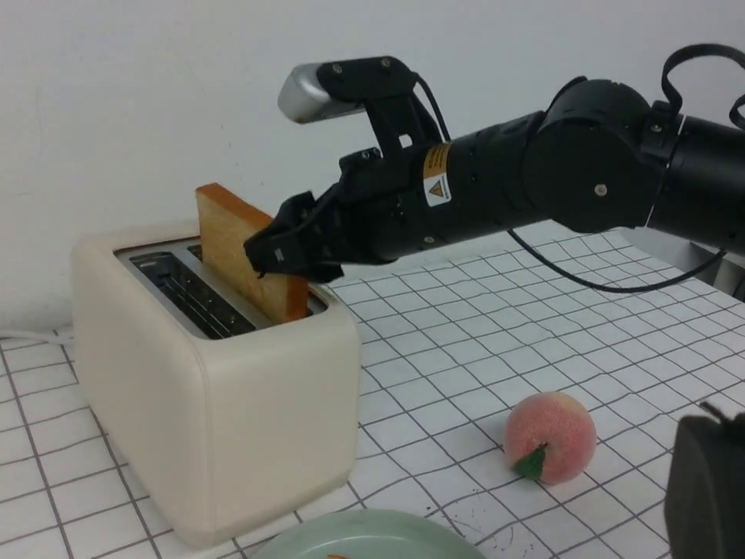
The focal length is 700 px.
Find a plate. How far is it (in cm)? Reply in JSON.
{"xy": [356, 534], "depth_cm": 49.2}
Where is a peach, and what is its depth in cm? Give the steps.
Location: (549, 433)
Endpoints: (506, 423), (594, 450)
Apparent size = √((594 - 506)² + (450 - 423)²) = 92 px
True size ≈ 7.3 cm
Depth = focal length · true size / apparent size = 700 · 7.3 / 92 = 55.5 cm
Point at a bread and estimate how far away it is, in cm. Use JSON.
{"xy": [232, 220], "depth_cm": 45.9}
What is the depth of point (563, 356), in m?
0.76
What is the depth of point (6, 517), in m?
0.47
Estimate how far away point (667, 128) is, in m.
0.33
